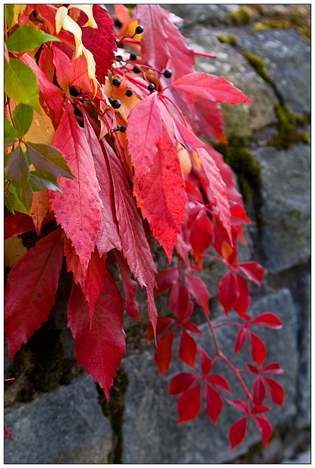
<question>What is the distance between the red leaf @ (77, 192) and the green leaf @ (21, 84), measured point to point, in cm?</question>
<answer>approx. 7.5 cm</answer>
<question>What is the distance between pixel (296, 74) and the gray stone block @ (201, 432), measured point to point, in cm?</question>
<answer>approx. 52.5 cm</answer>
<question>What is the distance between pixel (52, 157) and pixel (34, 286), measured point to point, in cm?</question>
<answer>approx. 12.3 cm</answer>
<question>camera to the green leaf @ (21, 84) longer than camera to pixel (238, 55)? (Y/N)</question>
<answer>N</answer>
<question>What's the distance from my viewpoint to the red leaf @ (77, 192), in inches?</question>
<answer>approx. 11.6 in</answer>
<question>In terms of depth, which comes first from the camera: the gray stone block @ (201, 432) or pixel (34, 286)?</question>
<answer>pixel (34, 286)</answer>
